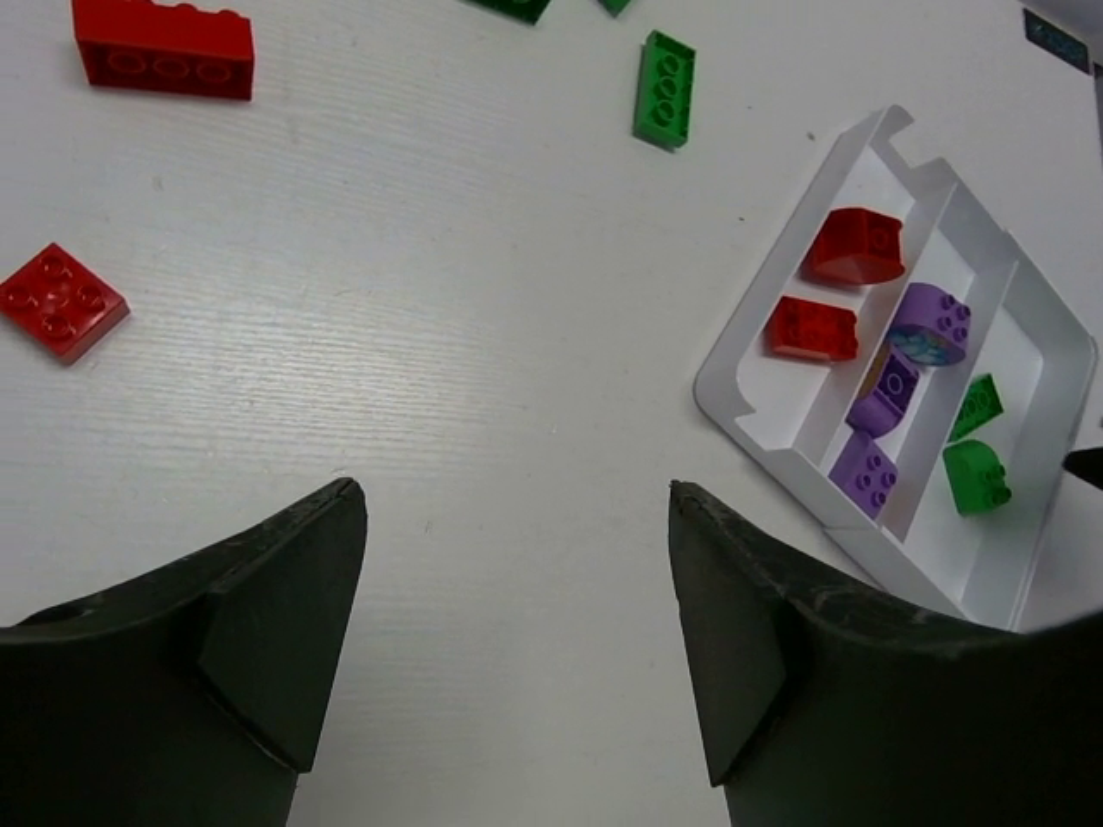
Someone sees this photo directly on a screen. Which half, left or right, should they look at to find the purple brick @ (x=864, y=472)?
Right
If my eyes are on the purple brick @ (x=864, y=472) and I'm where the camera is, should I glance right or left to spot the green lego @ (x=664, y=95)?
Left
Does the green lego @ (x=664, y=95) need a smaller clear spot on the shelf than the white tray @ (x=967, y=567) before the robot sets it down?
Yes
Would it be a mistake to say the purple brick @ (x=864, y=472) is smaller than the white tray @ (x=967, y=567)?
No
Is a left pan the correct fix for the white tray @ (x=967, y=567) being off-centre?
No
